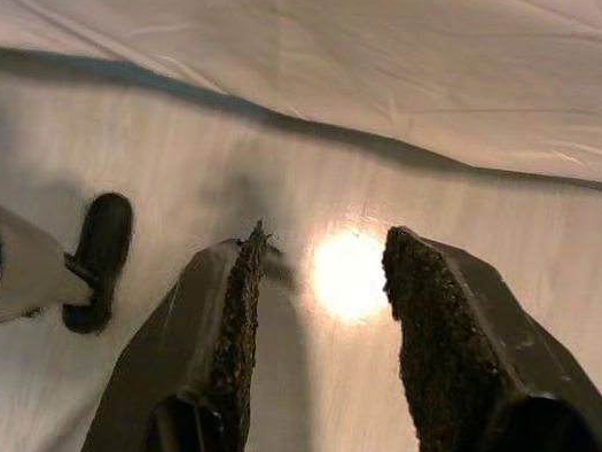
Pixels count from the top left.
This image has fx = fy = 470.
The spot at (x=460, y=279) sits 7.7 cm from the camera.
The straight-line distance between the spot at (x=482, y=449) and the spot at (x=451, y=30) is 26.9 cm.
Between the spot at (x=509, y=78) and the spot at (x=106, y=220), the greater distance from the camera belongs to the spot at (x=106, y=220).
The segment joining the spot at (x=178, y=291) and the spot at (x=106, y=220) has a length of 58.4 cm.
